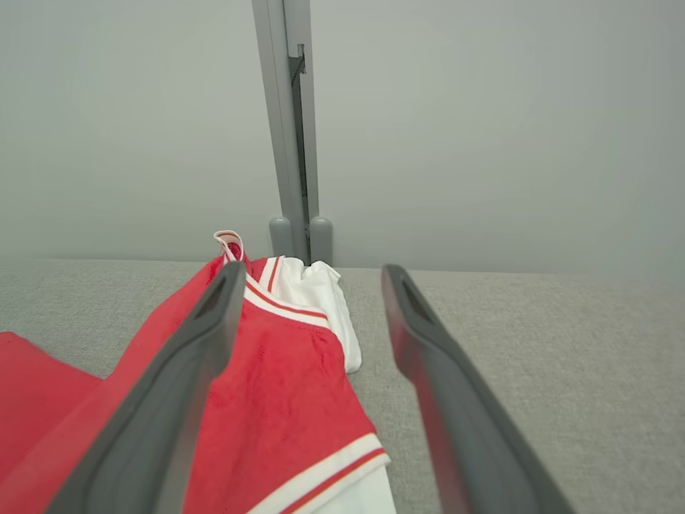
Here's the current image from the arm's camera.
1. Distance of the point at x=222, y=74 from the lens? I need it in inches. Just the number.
17.7
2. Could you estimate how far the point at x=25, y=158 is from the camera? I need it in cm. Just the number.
54.2
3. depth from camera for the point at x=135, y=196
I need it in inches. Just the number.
22.8
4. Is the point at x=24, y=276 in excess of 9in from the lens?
yes
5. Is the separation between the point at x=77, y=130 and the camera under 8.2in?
no
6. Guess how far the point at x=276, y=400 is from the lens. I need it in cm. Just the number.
19.4
